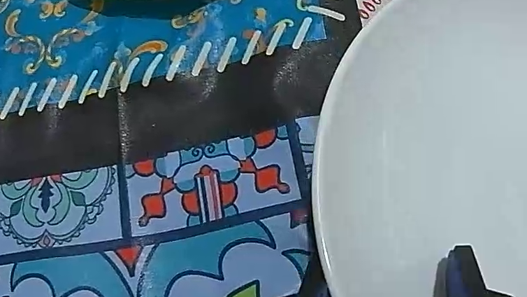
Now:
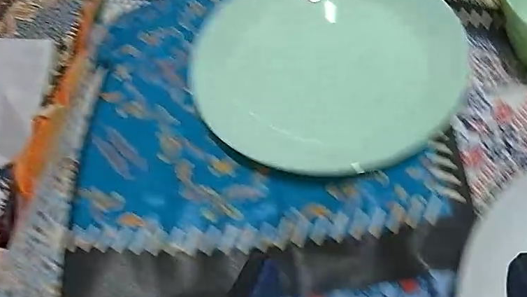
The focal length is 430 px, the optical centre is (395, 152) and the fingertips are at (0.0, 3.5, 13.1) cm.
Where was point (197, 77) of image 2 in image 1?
out of view
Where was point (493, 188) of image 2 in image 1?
[386, 5]
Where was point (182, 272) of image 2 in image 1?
out of view
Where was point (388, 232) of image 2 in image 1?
[236, 63]
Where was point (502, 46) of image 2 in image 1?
out of view
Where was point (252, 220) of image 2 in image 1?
[75, 67]
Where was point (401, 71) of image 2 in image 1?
out of view
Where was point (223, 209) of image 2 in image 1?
[46, 59]
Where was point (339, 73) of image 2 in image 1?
out of view
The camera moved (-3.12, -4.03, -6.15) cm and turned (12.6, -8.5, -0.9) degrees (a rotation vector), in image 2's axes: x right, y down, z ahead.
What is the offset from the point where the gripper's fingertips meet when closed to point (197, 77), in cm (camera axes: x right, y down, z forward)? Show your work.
In image 1: out of view, so can't triangulate
Depth by eye ≈ 25.2 cm
Right of the camera ≈ -12.7 cm
Down from the camera ≈ -4.8 cm
From the fingertips = (right, down, depth) - fingertips = (-12.7, -4.8, 25.2) - (0.0, 3.5, 13.1) = (-12.7, -8.3, 12.1) cm
If I closed now, would that point be between the fingertips? no
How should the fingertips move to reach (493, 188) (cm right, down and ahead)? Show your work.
In image 1: (386, 5)
Lens distortion: small
Corrected for the turn = (386, 5) rotated by (-12.6, 8.5, 0.9) degrees = (451, 105)
Disparity in y = 105 - 188 = -83 px
Pixels from centre = 105 - 152 = -47 px
Depth = (focal length · move down - pixels from centre · move ahead) / disparity = (430 · (-4.03) - (-47) · (-6.15)) / (-83) = (-1732.9 - 289.05) / (-83) = -2021.95 / (-83) = 24.4 cm
Right of the camera = (x - centre x) · depth / focal length = (493 - 395) · 24.4 / 430 = 5.6 cm
Down from the camera = (y - centre y) · depth / focal length = (188 - 152) · 24.4 / 430 = 2.0 cm
From the fingertips = (right, down, depth) - fingertips = (5.6, 2.0, 24.4) - (0.0, 3.5, 13.1) = (5.6, -1.5, 11.3) cm
If I closed now, would that point be between the fingertips? no
